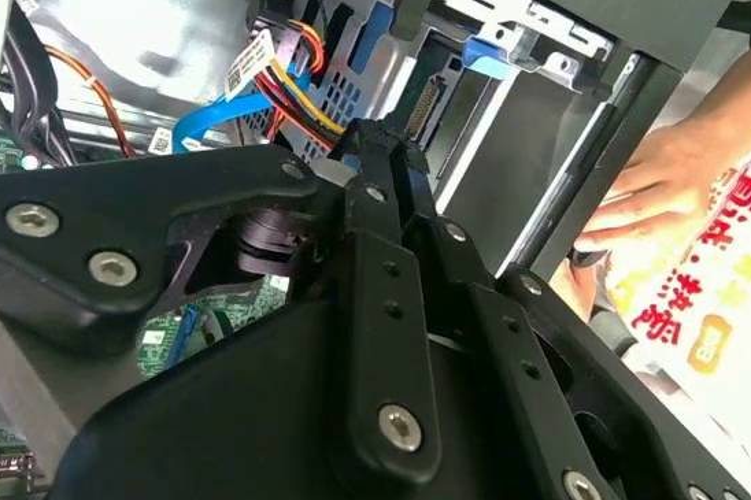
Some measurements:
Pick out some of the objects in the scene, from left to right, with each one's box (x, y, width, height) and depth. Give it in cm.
- orange wire: [45, 45, 92, 113], 26.8 cm
- blue flat cable: [164, 305, 35, 63], 36.2 cm
- blue flat cable: [173, 73, 137, 80], 19.2 cm
- orange wire: [291, 19, 34, 54], 21.1 cm

